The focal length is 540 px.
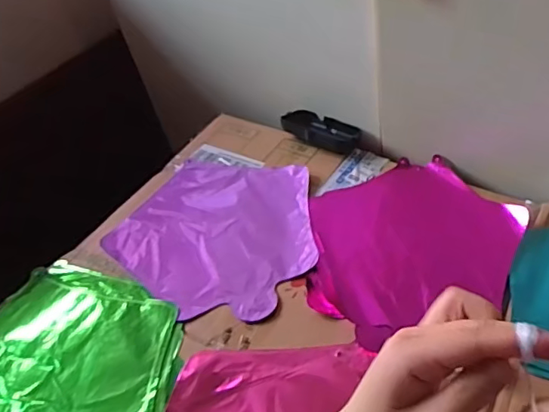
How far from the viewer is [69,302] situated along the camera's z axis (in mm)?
630

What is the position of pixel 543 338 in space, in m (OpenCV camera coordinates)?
(0.124, 0.061, 0.227)

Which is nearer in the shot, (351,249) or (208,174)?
(351,249)

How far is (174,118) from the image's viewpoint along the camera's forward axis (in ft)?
3.573

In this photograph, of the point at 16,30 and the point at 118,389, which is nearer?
the point at 118,389

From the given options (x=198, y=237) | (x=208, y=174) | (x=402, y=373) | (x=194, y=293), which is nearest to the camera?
(x=402, y=373)

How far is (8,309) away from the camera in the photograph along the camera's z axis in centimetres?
63.8

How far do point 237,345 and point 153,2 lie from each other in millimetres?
663

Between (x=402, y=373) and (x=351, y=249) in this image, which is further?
(x=351, y=249)

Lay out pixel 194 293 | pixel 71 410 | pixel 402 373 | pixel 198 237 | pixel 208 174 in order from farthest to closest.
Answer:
pixel 208 174
pixel 198 237
pixel 194 293
pixel 71 410
pixel 402 373

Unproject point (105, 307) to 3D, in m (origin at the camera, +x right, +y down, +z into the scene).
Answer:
(-0.172, 0.109, 0.620)

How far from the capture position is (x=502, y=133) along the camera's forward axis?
0.655m

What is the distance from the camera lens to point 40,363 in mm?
587

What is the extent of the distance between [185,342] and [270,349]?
8.6 cm

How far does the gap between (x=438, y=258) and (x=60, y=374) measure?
1.311 ft

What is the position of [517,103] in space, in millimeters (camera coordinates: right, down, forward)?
(305, -130, 640)

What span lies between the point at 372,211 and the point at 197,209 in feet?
0.734

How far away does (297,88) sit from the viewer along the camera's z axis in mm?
1081

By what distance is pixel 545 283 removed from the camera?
0.527 m

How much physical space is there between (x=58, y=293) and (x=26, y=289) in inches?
1.40

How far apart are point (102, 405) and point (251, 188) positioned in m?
0.310

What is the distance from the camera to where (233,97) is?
1.093 metres

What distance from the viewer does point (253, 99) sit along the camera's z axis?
43.10 inches
